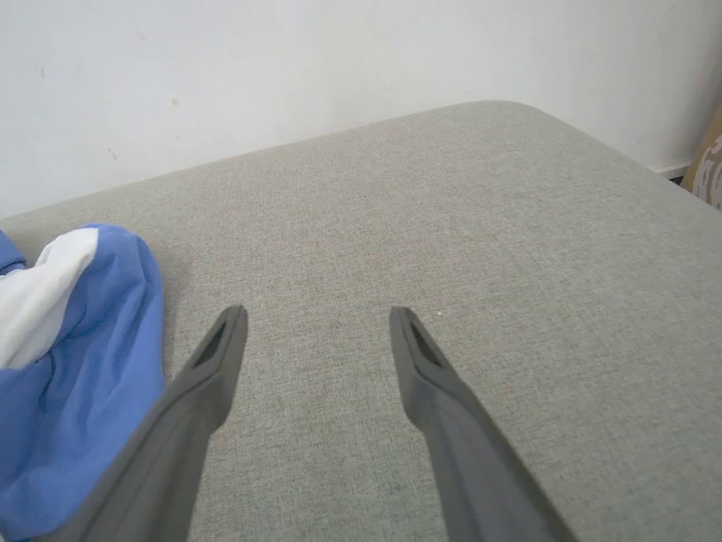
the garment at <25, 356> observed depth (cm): 17.4
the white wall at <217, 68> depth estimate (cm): 49.4
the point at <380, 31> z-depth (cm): 51.7
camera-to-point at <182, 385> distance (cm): 7.5
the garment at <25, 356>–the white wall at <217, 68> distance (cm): 45.9
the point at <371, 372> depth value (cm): 19.6
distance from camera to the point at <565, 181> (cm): 31.5
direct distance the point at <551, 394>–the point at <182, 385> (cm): 17.2
